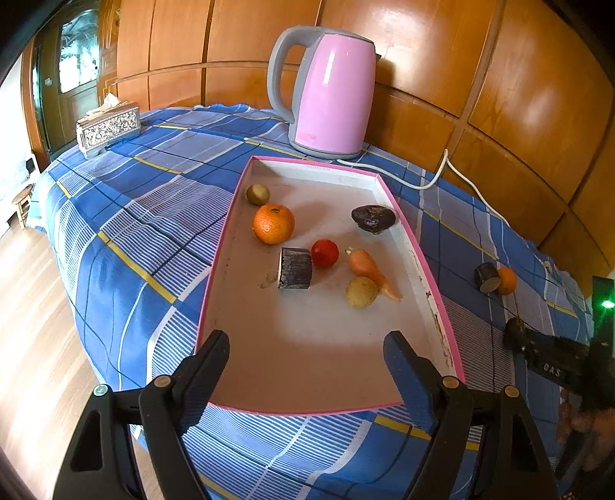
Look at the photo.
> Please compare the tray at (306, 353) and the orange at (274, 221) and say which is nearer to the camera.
The tray
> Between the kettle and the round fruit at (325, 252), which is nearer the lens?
The round fruit
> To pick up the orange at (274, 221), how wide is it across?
Around 38 mm
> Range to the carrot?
Around 208 mm
